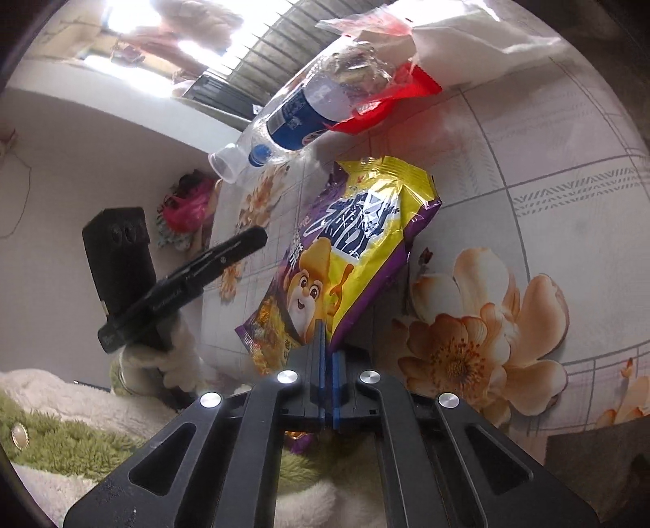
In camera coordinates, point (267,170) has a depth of 35.0 cm.
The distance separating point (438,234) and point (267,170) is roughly 29.6 cm.
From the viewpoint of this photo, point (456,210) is 13.1 cm away.
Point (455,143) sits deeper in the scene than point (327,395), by 6.1 cm.
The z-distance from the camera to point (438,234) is 13.6 cm.
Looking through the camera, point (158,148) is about 99.5 cm away.
